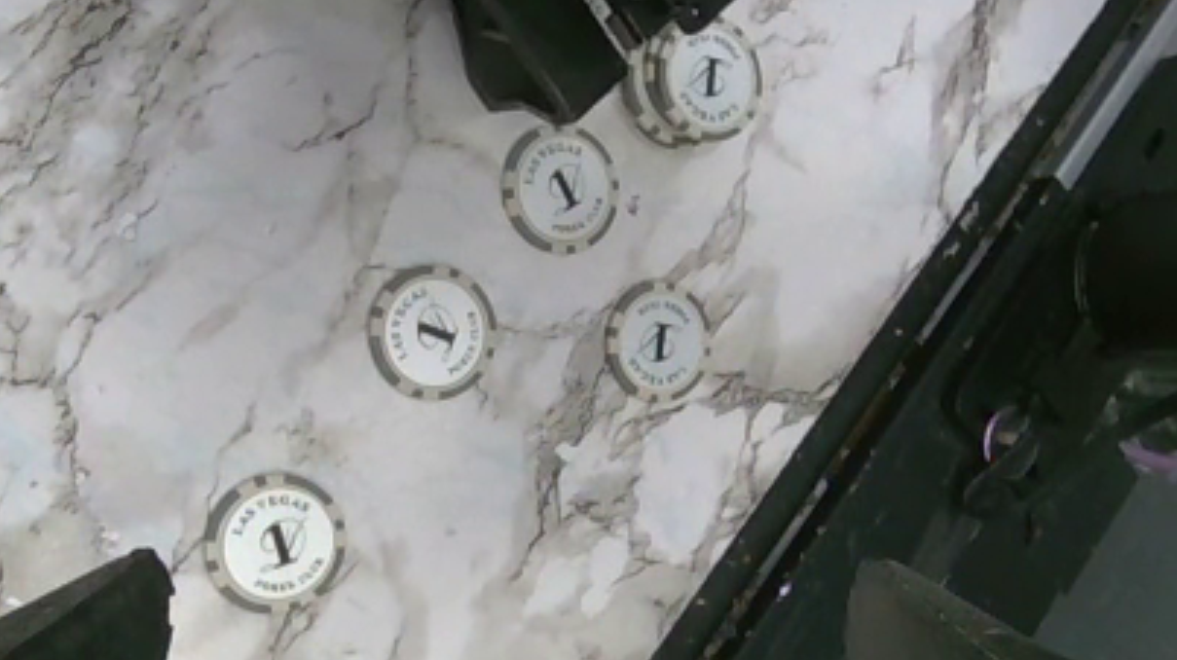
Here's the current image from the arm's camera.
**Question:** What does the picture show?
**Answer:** Several poker chips lie on a marble-patterned surface, with dark gripper parts and black equipment around the edges.

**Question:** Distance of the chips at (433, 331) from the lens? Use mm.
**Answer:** about 342 mm

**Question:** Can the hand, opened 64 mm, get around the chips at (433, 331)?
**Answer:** yes

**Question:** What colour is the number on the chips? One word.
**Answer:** Black

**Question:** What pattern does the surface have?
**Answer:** Veined marble pattern

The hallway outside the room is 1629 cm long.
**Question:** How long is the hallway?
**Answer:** The hallway is 1629 cm long.

